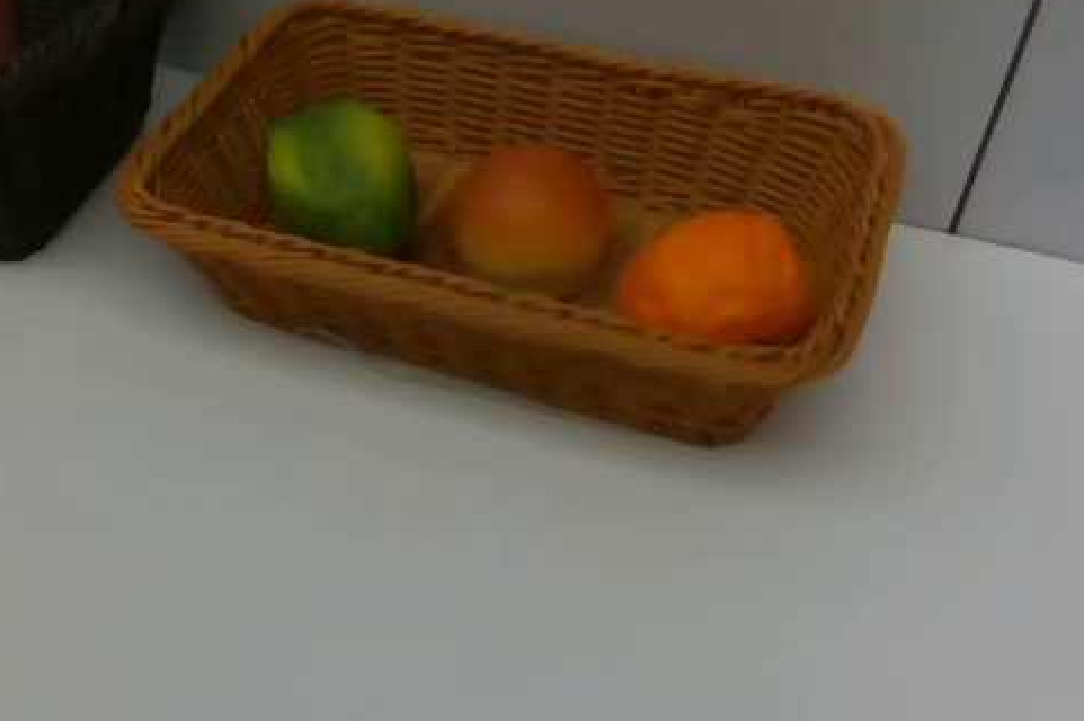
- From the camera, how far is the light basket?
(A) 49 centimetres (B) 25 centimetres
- A
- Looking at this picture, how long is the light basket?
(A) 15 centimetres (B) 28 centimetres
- B
